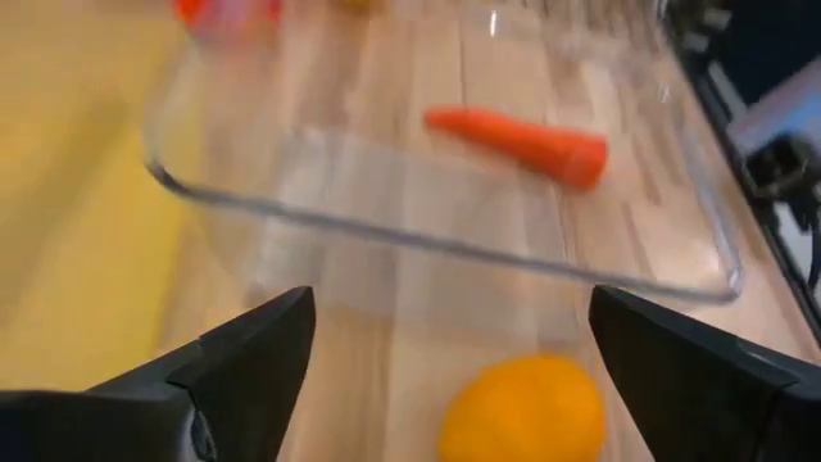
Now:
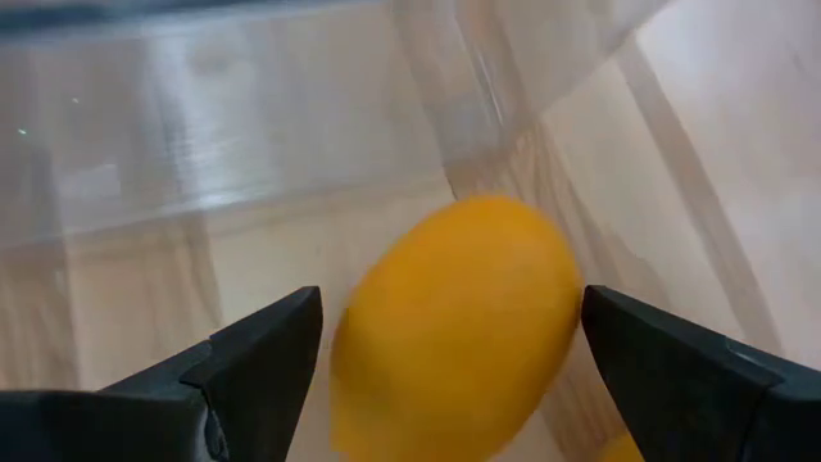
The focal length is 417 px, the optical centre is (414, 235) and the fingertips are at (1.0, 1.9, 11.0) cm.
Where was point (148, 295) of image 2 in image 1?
[351, 360]
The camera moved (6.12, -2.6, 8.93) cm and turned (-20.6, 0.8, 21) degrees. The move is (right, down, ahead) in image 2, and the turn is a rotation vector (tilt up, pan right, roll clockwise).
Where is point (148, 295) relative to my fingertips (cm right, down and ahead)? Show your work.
Same point in image 1: (351, 360)
Lens distortion: small
Corrected for the turn = (351, 360) rotated by (20.6, -0.8, -21) degrees = (368, 224)
Shift in x = 368 − 148 = 220 px
Pixels from centre = 368 − 414 = -46 px
Depth = (focal length × move right − pixels from centre × move ahead) / shift = (417 × 6.12 − (-46) × 8.93) / 220 = (2552.04 − (-410.78)) / 220 = 2962.82 / 220 = 13.5 cm
Right of the camera = (x − centre x) × depth / focal length = (148 − 414) × 13.5 / 417 = -8.6 cm
Down from the camera = (y − centre y) × depth / focal length = (295 − 235) × 13.5 / 417 = 1.9 cm
Offset = (right, down, depth) − fingertips = (-8.6, 1.9, 13.5) − (1.0, 1.9, 11.0) = (-9.6, 0.0, 2.5) cm
Is that point where the fingertips would close? no
